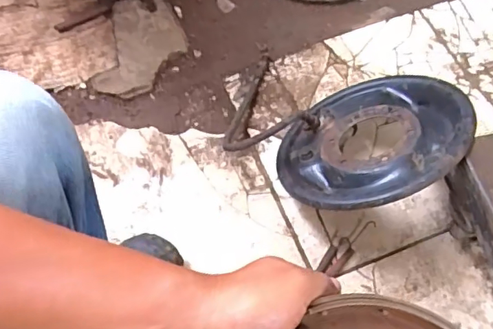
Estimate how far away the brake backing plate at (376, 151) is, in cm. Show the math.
Edges: (277, 177), (475, 111)
True size ≈ 29.2 cm
Size in the image = √((475 − 277)² + (177 − 111)²) = 209 px
Focal length ≈ 520 px
Distance from the camera = focal length × true size / size in the image = 520 × 29.2 / 209 = 72.7 cm
